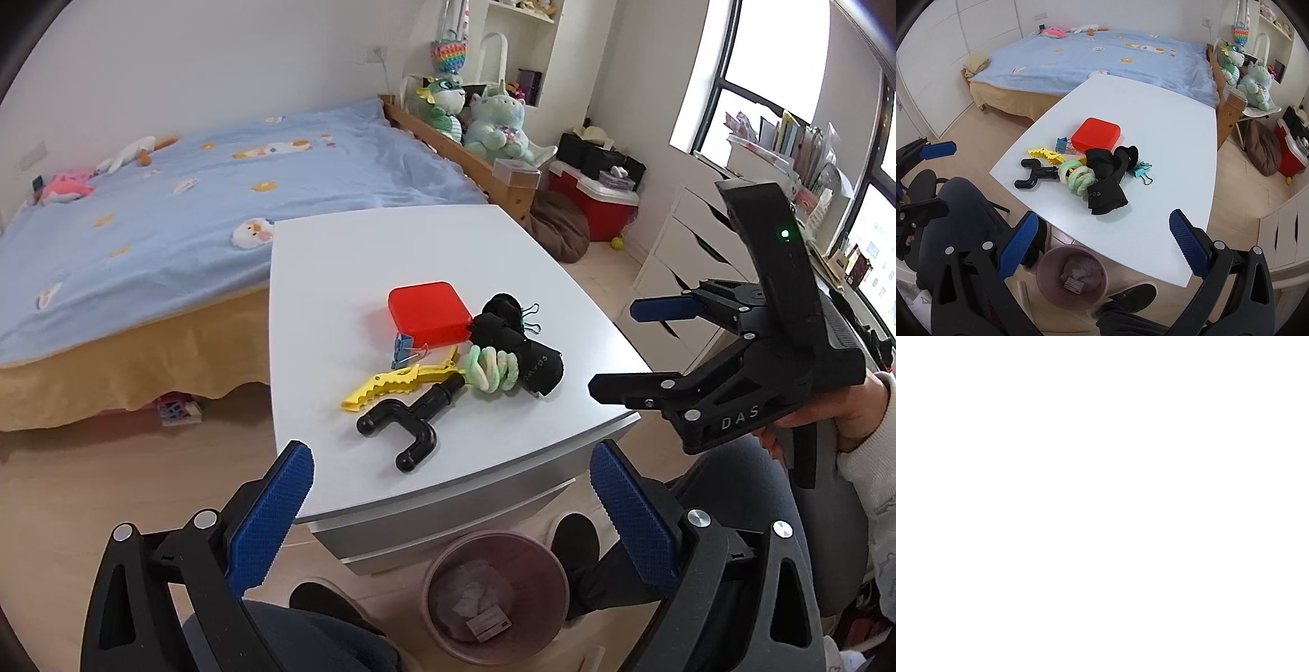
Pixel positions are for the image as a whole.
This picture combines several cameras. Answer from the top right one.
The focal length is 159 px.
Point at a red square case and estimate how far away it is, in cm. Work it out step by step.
Position in the image: (1096, 134)
Opposite edges: (1075, 132), (1116, 144)
Apparent size = √((1116 − 1075)² + (144 − 132)²) = 43 px
True size ≈ 6.6 cm
Depth = focal length × true size / apparent size = 159 × 6.6 / 43 = 24.4 cm
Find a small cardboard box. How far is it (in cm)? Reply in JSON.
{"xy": [1074, 285], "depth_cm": 45.0}
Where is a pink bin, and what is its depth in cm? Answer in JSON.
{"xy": [1051, 261], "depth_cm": 42.9}
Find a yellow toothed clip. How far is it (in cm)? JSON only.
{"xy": [1044, 155], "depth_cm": 23.7}
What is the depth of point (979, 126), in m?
1.10
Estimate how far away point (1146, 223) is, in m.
0.18
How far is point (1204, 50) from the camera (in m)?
0.77
